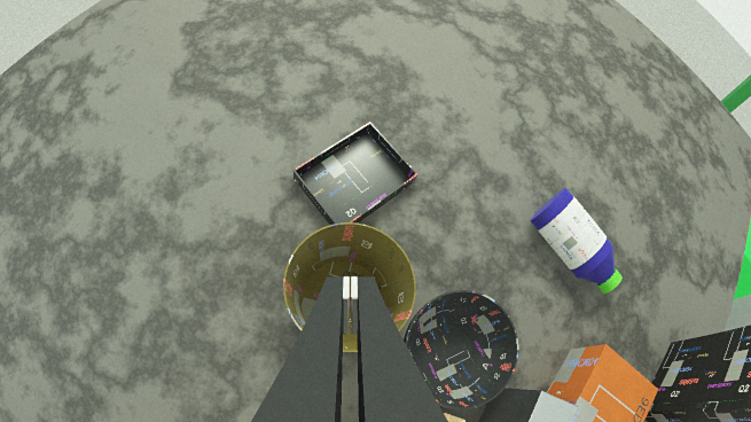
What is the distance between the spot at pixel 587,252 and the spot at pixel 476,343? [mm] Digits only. 160
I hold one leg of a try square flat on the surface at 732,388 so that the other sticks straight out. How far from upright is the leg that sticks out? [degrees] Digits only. 90
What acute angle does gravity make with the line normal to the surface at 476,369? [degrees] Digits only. 43
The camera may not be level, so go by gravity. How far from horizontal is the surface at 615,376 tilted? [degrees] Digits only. 0
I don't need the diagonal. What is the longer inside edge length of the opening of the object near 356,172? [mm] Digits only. 106
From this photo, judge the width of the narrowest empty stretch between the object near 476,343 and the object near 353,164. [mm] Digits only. 113
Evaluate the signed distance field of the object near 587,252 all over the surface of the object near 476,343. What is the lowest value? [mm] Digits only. 115
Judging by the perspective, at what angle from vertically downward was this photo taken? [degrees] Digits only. 23
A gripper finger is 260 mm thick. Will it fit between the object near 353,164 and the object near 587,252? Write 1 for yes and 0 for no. 0
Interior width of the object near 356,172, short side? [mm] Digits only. 81
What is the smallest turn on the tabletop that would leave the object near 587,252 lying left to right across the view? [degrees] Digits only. 51
